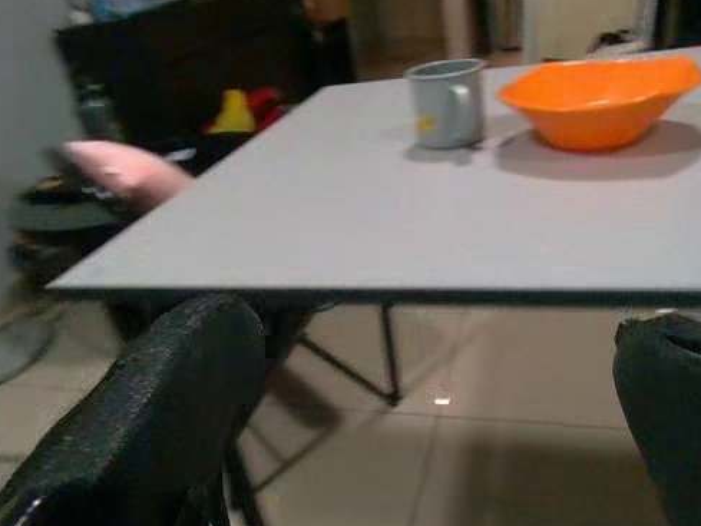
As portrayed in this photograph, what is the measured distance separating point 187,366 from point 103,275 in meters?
0.458

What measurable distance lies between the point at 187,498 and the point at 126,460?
0.56 inches

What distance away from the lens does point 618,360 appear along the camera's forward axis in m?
0.098

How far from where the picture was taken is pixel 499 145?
582 mm

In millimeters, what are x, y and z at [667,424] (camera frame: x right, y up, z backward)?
(46, -23, -81)

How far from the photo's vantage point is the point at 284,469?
3.594 ft

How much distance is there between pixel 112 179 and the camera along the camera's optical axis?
3.060 feet

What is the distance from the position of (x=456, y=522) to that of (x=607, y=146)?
659 millimetres

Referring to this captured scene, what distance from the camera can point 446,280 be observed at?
371 mm

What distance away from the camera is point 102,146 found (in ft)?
3.286

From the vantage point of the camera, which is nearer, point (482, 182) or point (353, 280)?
point (353, 280)

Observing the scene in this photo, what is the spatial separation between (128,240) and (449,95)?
333 mm

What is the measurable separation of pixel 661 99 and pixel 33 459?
0.515 m

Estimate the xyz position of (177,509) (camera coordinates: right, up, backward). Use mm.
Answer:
(-21, -30, -70)

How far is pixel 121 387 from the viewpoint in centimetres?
6.8

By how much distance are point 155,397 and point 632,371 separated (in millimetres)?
72

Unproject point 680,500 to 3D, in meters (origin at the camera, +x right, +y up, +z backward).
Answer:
(0.046, -0.033, -0.077)

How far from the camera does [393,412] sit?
3.841ft

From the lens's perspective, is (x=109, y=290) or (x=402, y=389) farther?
(x=402, y=389)

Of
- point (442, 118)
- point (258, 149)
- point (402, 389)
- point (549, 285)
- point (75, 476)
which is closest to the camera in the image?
point (75, 476)

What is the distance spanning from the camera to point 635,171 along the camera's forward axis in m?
0.471

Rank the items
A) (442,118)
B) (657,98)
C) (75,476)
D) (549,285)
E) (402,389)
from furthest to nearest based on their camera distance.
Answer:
(402,389)
(442,118)
(657,98)
(549,285)
(75,476)

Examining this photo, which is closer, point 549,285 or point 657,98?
point 549,285
